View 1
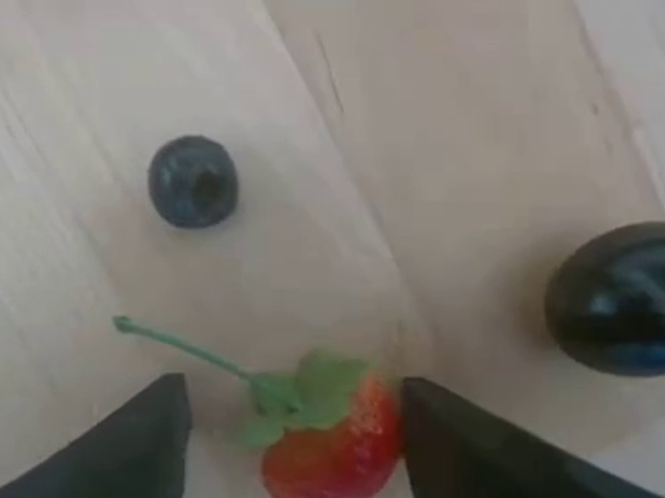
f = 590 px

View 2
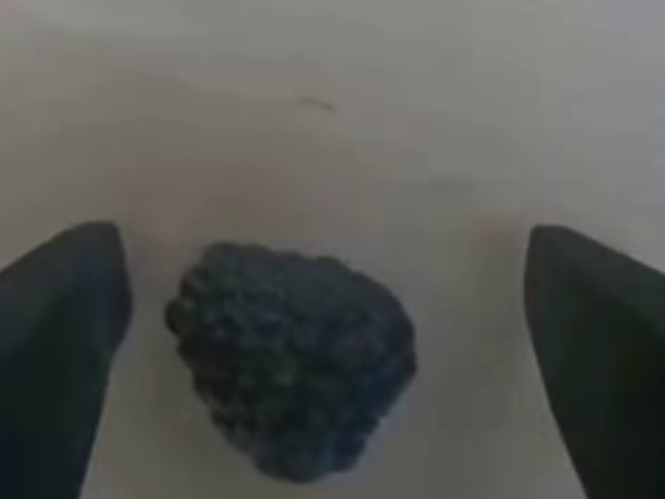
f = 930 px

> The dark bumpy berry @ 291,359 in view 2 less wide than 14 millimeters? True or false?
False
